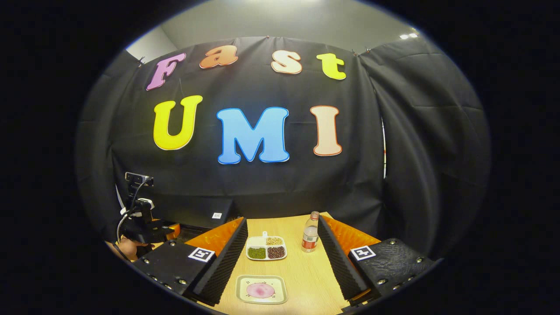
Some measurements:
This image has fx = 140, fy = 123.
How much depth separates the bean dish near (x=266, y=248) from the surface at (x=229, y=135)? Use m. 0.165
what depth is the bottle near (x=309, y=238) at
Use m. 0.403
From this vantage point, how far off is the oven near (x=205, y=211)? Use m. 0.425
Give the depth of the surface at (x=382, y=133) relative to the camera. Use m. 0.650
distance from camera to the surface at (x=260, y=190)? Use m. 0.669
